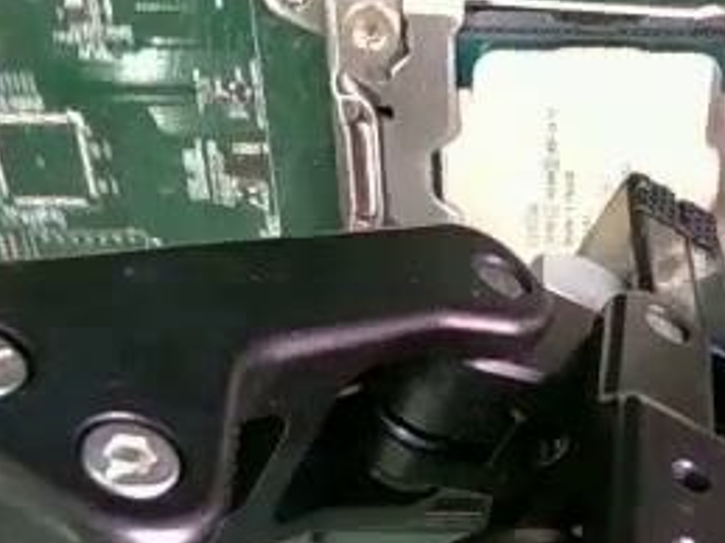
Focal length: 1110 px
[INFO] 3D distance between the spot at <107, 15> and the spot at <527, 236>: 3 inches
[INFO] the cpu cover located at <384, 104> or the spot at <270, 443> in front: the spot at <270, 443>
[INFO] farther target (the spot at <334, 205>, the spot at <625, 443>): the spot at <334, 205>
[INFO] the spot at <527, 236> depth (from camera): 7 inches
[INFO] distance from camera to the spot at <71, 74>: 7 inches
